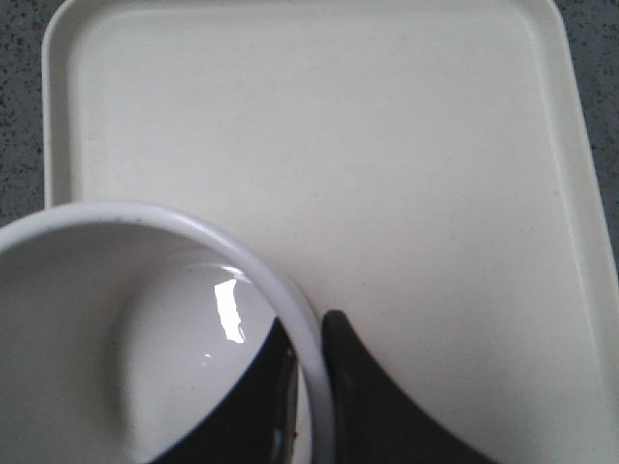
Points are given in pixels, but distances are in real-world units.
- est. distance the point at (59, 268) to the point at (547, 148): 197 millimeters.
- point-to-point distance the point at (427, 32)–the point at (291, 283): 128 millimeters.
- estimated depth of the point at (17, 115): 193 millimeters.
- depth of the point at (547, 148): 212 millimeters.
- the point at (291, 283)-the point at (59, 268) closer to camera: The point at (59, 268).
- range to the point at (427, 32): 216 millimeters.
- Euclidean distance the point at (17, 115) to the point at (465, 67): 190 millimeters.
